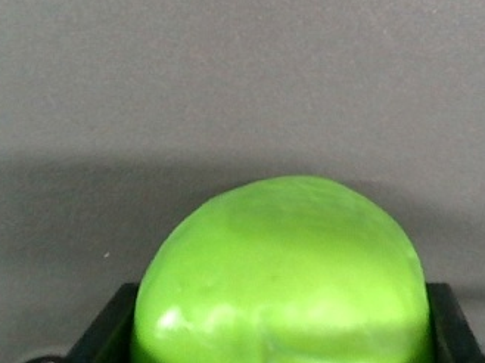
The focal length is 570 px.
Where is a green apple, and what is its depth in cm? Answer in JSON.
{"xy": [283, 344], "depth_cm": 11.5}
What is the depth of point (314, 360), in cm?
11.5
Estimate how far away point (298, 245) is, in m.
0.125
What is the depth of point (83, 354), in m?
0.119
